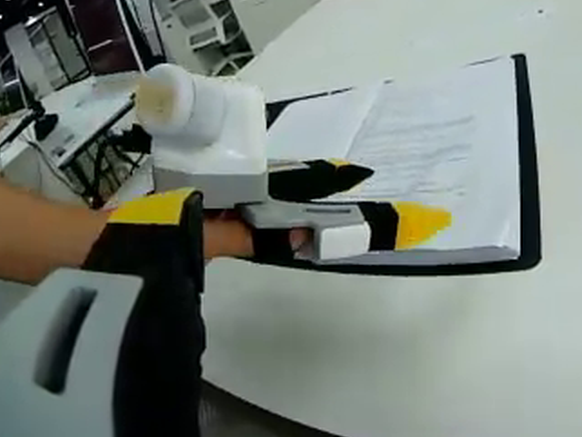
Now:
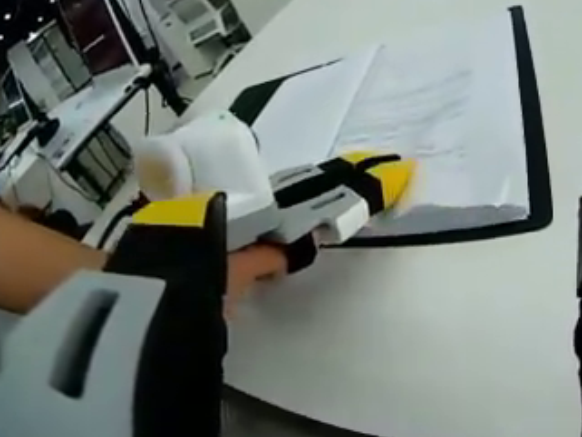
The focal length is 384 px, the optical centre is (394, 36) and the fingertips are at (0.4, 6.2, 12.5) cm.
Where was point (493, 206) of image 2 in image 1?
[495, 246]
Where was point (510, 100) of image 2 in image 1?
[509, 145]
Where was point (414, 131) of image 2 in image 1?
[417, 166]
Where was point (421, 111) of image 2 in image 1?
[424, 147]
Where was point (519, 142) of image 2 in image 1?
[515, 186]
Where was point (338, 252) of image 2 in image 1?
[341, 276]
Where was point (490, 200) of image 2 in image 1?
[490, 240]
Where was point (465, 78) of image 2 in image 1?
[468, 124]
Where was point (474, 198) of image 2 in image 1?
[472, 237]
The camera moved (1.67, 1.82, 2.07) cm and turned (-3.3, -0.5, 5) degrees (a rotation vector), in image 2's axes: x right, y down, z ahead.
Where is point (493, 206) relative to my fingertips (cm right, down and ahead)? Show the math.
Match in image 1: (495, 246)
Lens distortion: too large to triangulate
Depth by eye ~ 22.3 cm
Right of the camera ~ 6.3 cm
Down from the camera ~ 10.9 cm
From the fingertips = (right, down, depth) - fingertips = (6.3, 10.9, 22.3) - (0.4, 6.2, 12.5) = (5.9, 4.7, 9.8) cm
Between the fingers? no
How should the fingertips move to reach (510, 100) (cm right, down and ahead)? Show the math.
Match in image 1: (509, 145)
Lens distortion: too large to triangulate
Depth by eye ~ 31.0 cm
Right of the camera ~ 9.7 cm
Down from the camera ~ 5.4 cm
From the fingertips = (right, down, depth) - fingertips = (9.7, 5.4, 31.0) - (0.4, 6.2, 12.5) = (9.3, -0.8, 18.5) cm
Between the fingers? no
